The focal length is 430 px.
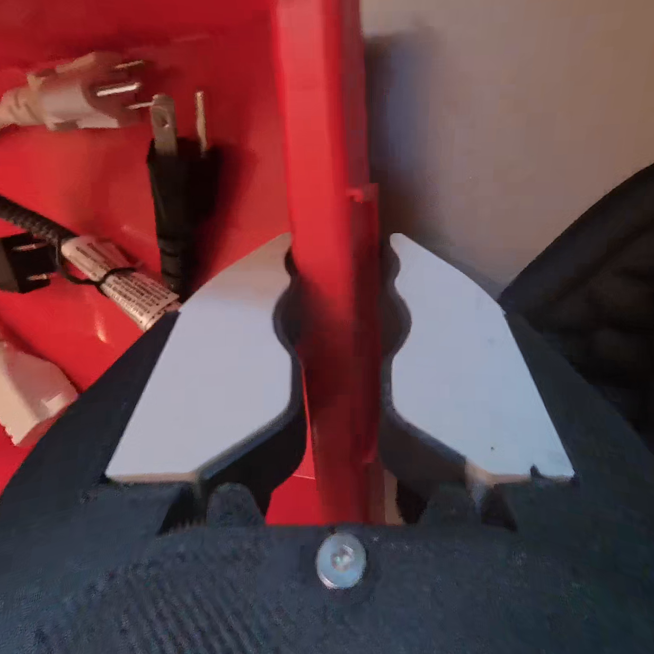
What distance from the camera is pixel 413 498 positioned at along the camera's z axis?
172mm

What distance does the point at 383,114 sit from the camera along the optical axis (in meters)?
0.135

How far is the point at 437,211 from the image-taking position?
5.62 inches

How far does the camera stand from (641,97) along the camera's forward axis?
4.37 inches

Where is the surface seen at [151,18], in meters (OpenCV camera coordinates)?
(-0.057, -0.101, 0.128)

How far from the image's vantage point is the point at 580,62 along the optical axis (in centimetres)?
11.2

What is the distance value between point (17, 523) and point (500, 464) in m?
0.067

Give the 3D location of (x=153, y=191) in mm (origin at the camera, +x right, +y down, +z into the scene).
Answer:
(-61, -50, 148)

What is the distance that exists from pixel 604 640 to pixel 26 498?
73mm

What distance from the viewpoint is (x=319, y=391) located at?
12.5 cm

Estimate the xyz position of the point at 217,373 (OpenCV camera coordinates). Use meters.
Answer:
(-0.020, 0.008, 0.082)

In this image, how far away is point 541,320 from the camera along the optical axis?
0.129 m

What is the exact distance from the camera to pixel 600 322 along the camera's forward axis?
0.122 meters

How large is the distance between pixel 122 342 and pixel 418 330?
0.532ft

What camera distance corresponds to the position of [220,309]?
0.096 metres
